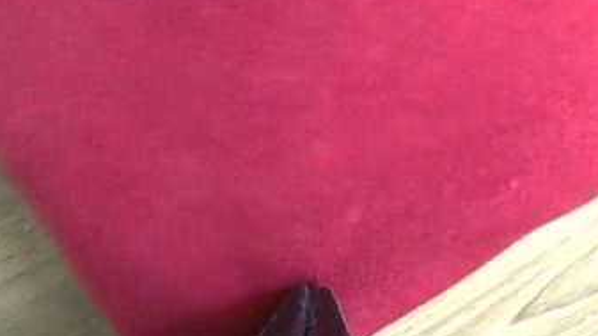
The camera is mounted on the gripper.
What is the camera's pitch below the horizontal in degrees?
roughly 56°
